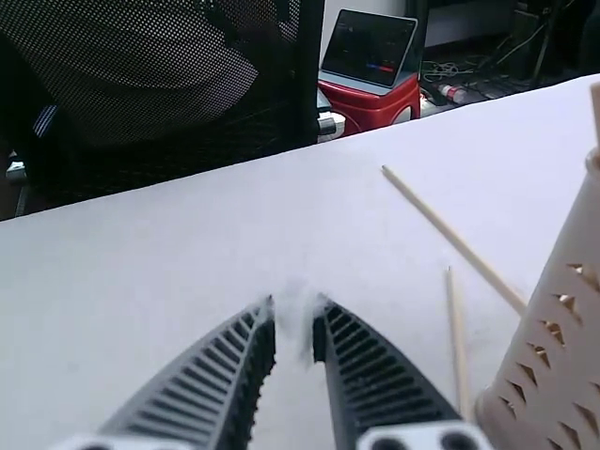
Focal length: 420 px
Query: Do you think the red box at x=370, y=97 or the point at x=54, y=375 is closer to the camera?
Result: point at x=54, y=375
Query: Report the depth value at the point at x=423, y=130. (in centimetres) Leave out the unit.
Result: 45
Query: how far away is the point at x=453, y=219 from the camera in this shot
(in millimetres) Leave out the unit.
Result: 347
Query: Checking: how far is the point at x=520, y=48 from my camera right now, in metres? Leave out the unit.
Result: 2.32
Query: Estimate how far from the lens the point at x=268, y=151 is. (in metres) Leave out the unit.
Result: 0.69
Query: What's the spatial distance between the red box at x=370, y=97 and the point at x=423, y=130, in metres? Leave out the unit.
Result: 0.82
